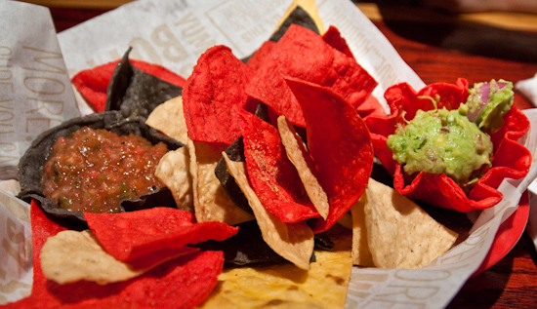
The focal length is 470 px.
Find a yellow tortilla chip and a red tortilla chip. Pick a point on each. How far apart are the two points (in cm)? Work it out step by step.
Yellow tortilla chip: pixel (85, 259), depth ≈ 19.6 cm
Red tortilla chip: pixel (128, 292), depth ≈ 19.9 cm
Difference in the image plane ≈ 2.3 cm
Depth difference = 19.9 - 19.6 = 0.3 cm
Total distance = √(difference in the image plane² + depth difference²) = √(2.3² + 0.3²) = 2.3 cm
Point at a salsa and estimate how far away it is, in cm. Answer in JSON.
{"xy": [101, 170], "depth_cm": 25.3}
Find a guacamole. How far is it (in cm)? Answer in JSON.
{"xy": [441, 145], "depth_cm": 24.0}
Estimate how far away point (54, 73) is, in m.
0.288
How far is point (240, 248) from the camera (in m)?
0.236
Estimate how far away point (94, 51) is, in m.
0.340
